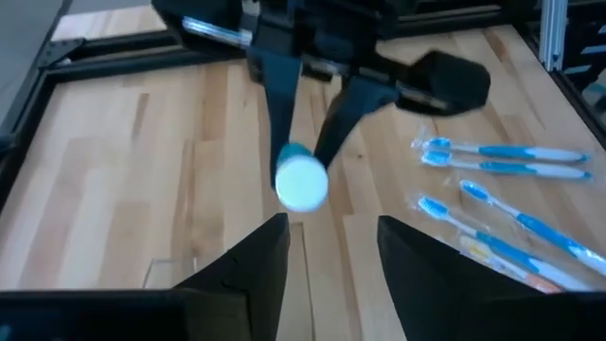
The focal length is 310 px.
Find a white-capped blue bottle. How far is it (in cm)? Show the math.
Pixel: (301, 175)
Edges: (276, 177), (328, 177)
Span in the image = 328 - 276 = 52 px
True span ≈ 2.2 cm
Depth = focal length · true span / span in the image = 310 · 2.2 / 52 = 13.1 cm
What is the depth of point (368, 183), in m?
0.36
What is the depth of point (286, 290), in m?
0.31
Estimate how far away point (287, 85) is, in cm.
16.7
